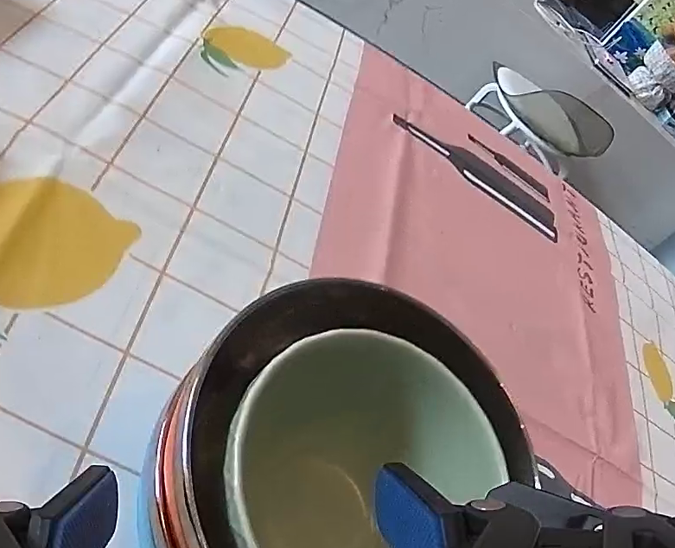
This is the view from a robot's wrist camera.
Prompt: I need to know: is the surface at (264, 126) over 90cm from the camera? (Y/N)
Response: N.

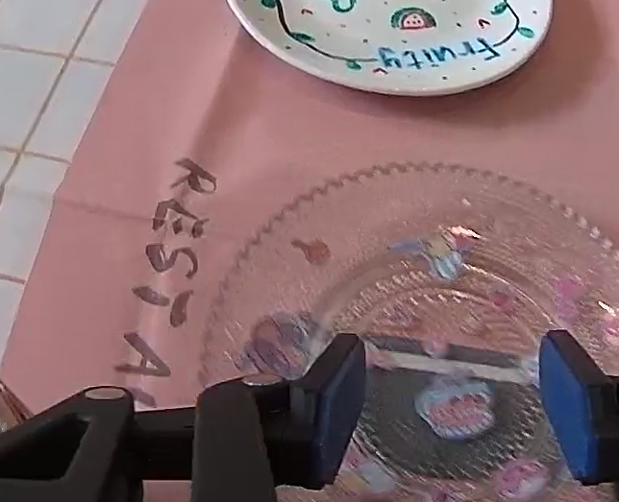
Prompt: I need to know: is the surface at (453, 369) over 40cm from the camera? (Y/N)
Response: N.

